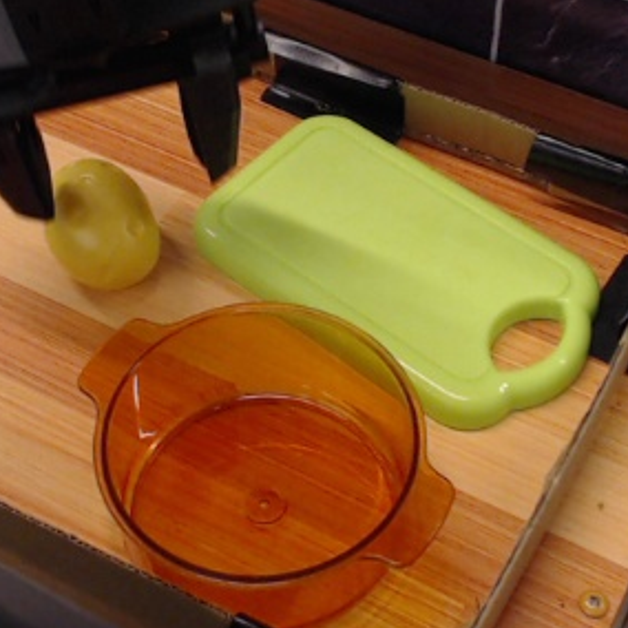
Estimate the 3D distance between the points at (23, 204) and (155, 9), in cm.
8.0
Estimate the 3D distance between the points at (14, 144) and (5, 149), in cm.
1.0
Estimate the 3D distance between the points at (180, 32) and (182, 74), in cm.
1.2
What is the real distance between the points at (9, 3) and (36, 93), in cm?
4.2
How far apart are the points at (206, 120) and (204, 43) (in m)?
0.026
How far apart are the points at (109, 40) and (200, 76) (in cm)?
2.9
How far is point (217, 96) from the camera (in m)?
0.390
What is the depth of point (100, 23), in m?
0.362
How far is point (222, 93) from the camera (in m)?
0.390
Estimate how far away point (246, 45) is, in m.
0.390
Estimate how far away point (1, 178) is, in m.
0.397
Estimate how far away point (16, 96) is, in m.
0.385
